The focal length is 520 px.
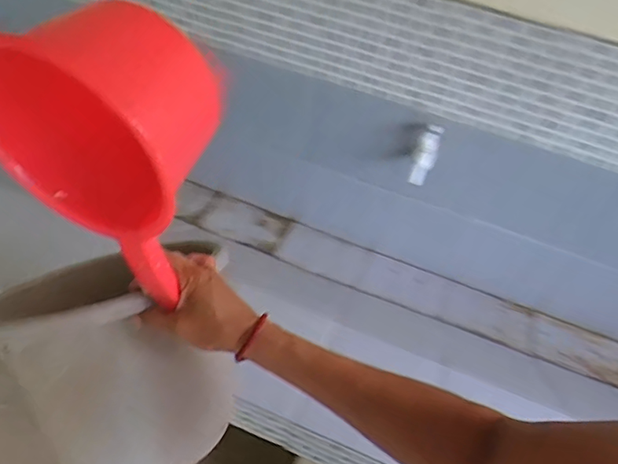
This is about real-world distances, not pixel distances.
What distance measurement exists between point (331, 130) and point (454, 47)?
12.15 inches

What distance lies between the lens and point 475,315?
1251 millimetres

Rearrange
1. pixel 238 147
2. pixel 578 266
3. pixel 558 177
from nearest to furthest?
pixel 558 177
pixel 578 266
pixel 238 147

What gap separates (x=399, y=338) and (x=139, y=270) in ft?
2.546

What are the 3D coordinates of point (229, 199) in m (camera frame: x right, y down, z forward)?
(-0.202, -0.084, 1.338)

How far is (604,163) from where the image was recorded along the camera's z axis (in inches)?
36.12

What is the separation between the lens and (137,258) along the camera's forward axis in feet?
1.454

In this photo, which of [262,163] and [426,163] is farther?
[262,163]

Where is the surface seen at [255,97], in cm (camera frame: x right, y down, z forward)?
(-11.5, -28.8, 111.8)

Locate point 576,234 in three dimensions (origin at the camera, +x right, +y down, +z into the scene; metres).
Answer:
(0.532, 0.005, 1.038)

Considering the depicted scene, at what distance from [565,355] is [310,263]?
24.00 inches

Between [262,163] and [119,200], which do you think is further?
[262,163]

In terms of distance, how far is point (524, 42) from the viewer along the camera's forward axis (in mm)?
853

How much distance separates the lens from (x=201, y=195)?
4.355 ft

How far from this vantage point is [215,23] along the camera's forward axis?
3.442 feet

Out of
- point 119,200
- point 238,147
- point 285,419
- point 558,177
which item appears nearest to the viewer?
point 119,200

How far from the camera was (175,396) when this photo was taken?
1.901 ft

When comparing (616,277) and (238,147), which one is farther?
(238,147)

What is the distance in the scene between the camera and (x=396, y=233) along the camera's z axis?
4.000 feet

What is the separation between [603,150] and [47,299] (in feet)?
2.931

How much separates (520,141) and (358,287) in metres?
0.466

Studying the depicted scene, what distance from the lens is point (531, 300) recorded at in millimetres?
1173

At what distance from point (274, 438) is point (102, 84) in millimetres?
609
